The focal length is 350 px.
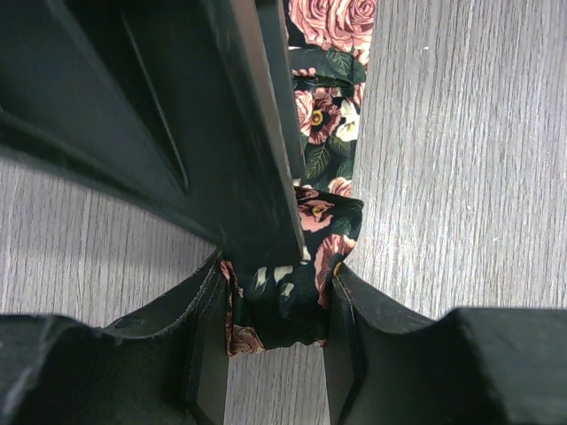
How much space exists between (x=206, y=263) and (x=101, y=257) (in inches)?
2.66

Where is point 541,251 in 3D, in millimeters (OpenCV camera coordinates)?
(116, 17, 155)

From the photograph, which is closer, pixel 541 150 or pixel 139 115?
pixel 139 115

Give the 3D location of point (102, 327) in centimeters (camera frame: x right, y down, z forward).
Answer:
(-8.6, 5.3, 16.3)

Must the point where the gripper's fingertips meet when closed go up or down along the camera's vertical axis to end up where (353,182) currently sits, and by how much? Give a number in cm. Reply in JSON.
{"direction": "up", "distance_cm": 3.3}

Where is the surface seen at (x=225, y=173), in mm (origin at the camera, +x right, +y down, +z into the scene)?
(-13, -9, 76)

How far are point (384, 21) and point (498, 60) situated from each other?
0.055 meters

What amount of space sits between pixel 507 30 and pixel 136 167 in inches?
6.83

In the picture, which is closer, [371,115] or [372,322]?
[372,322]

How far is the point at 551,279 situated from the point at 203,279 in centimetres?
15.3

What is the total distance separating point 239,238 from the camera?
94mm

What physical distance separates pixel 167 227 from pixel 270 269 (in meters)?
0.071

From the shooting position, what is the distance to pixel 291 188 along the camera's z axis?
0.082 metres

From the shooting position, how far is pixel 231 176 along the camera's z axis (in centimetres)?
7.7

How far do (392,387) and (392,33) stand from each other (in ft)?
0.506

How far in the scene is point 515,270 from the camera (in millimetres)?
155

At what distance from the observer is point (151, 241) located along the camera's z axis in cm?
15.9

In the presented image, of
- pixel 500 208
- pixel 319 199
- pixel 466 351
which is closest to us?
pixel 466 351

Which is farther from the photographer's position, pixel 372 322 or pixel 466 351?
pixel 372 322

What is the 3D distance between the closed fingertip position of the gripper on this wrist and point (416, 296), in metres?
0.066

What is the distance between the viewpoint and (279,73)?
0.357 feet

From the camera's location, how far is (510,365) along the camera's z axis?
3.1 cm

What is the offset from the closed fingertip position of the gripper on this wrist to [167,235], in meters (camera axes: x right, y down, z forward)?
(-0.050, -0.008, 0.010)

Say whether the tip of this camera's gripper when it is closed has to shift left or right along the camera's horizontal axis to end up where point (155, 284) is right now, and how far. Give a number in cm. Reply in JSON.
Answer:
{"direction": "left", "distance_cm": 5.6}

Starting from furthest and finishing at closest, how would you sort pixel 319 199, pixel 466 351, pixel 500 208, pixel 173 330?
1. pixel 500 208
2. pixel 319 199
3. pixel 173 330
4. pixel 466 351

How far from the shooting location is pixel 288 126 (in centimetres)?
11.9

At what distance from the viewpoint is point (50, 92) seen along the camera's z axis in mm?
62
